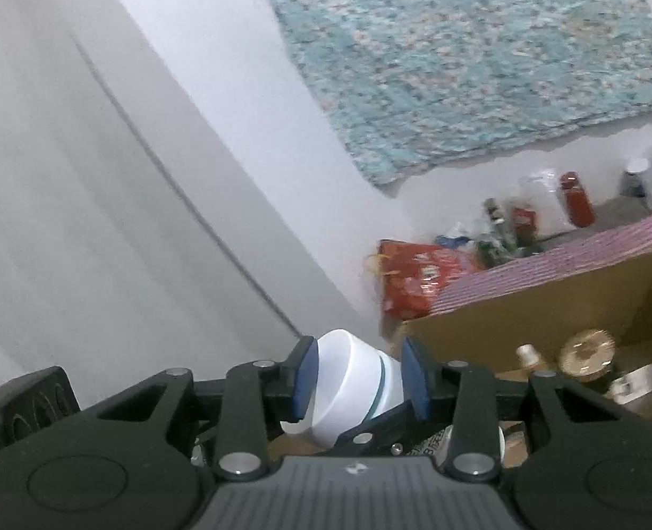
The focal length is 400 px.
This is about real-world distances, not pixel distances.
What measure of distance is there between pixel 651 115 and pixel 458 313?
1.238 metres

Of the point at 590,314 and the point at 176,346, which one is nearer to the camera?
the point at 590,314

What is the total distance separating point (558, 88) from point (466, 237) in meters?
0.647

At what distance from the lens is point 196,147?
1.083 meters

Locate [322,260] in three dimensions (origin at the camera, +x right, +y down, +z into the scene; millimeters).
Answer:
(-10, -15, 1199)

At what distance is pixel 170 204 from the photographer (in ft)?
4.066

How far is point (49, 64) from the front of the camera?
3.156 feet

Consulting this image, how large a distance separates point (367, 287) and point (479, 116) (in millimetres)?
713

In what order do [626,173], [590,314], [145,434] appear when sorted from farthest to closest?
1. [626,173]
2. [590,314]
3. [145,434]

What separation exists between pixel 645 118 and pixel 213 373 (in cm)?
169.8

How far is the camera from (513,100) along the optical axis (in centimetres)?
117.8

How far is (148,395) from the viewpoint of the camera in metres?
0.082

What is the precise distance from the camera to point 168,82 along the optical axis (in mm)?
980

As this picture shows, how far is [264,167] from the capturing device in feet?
3.731

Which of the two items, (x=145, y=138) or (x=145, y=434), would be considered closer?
(x=145, y=434)

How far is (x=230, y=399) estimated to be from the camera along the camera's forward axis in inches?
3.16

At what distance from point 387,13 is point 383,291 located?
93.3cm

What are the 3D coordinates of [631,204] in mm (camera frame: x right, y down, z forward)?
(1073, -208, 1108)

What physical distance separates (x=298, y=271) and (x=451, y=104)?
2.545ft

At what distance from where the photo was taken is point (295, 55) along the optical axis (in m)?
1.351

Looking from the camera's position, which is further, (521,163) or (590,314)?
(521,163)

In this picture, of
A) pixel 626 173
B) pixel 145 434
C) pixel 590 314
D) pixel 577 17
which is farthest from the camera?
pixel 626 173

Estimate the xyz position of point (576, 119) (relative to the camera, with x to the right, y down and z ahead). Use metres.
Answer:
(0.848, -0.496, 1.113)
